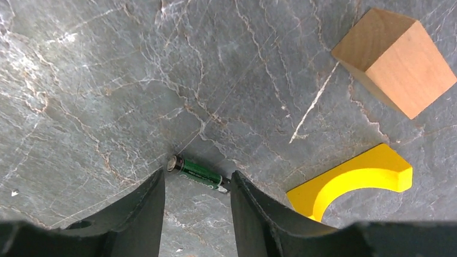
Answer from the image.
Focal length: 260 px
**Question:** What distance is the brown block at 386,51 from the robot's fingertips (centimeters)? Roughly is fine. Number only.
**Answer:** 10

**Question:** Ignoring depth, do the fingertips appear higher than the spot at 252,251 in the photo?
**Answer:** yes

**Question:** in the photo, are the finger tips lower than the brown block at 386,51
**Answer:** yes

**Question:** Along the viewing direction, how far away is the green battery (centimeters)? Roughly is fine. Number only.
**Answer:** 15

